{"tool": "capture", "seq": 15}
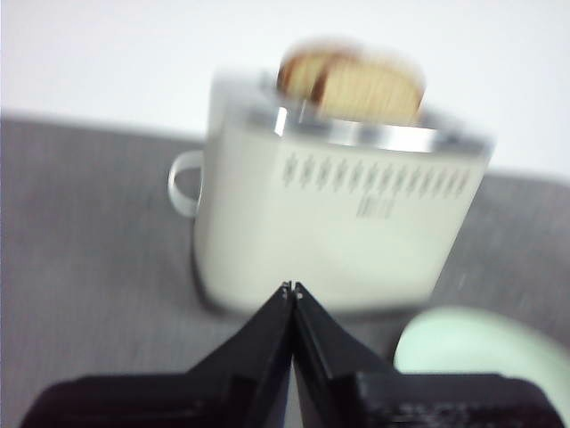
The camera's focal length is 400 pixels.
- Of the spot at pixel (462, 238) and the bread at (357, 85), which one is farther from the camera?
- the spot at pixel (462, 238)
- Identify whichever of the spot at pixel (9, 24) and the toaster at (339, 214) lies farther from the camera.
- the spot at pixel (9, 24)
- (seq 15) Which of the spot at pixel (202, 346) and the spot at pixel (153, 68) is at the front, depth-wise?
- the spot at pixel (202, 346)
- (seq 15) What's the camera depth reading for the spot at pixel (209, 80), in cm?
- 75.2 cm
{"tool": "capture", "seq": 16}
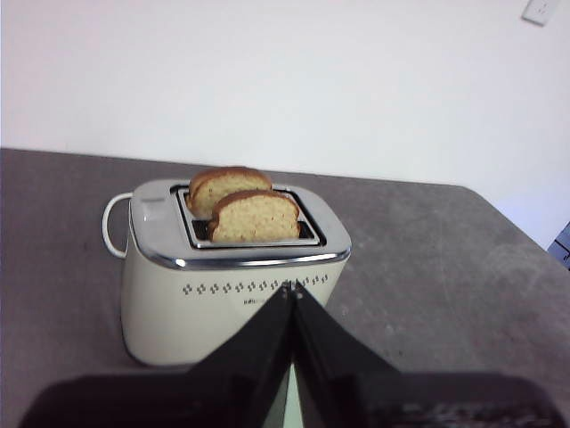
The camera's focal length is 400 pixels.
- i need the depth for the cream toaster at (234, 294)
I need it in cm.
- 42.7 cm
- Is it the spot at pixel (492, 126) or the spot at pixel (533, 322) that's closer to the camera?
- the spot at pixel (533, 322)
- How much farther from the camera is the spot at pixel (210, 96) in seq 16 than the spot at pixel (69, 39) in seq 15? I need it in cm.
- 17.1 cm
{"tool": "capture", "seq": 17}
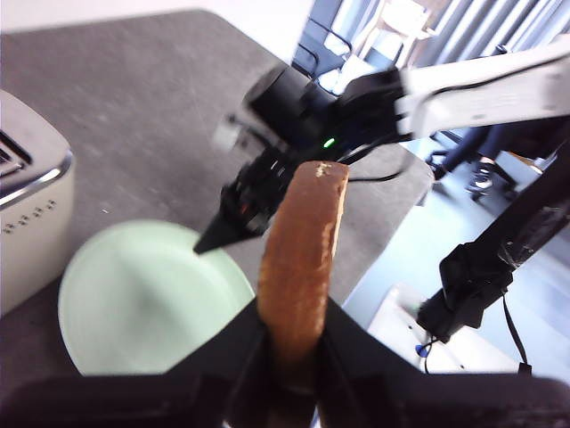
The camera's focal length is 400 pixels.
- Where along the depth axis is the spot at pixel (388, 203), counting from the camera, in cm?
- 81.8 cm
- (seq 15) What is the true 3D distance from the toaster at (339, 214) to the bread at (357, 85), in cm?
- 10.7 cm
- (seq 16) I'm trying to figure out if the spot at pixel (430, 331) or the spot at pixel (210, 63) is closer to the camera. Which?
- the spot at pixel (430, 331)
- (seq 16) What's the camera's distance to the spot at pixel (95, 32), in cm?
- 69.5 cm
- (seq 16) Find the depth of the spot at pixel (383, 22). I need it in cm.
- 85.2 cm
